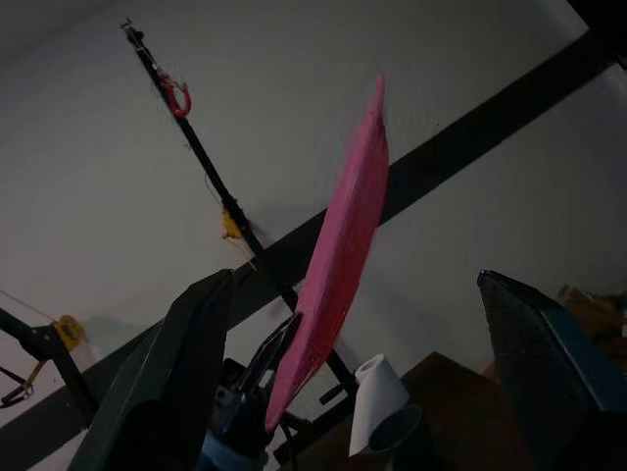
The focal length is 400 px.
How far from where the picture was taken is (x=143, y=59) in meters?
1.062

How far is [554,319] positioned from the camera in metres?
0.080

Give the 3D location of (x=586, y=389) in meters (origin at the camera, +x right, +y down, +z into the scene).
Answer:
(0.046, 0.027, 0.067)

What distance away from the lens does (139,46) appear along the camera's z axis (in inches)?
41.46

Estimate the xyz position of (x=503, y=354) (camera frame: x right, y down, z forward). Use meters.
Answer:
(0.047, 0.030, 0.097)

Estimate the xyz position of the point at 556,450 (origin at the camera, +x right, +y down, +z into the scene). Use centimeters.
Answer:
(4.5, 4.1, 7.4)

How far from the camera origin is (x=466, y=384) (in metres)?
0.673

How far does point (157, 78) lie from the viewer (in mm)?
1078

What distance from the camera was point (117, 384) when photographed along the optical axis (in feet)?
0.240

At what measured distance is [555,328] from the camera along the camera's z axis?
0.077 m

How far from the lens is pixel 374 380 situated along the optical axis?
2.457 feet

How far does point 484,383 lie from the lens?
0.642 m
